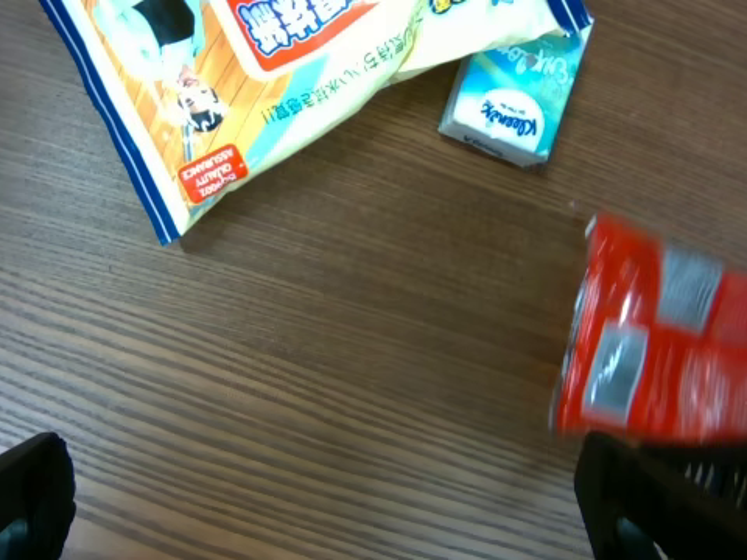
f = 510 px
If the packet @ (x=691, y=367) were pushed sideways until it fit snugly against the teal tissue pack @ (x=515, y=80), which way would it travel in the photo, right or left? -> left
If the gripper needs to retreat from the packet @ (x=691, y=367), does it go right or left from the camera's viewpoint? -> left
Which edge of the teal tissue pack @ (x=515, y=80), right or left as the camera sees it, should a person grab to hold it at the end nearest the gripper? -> left
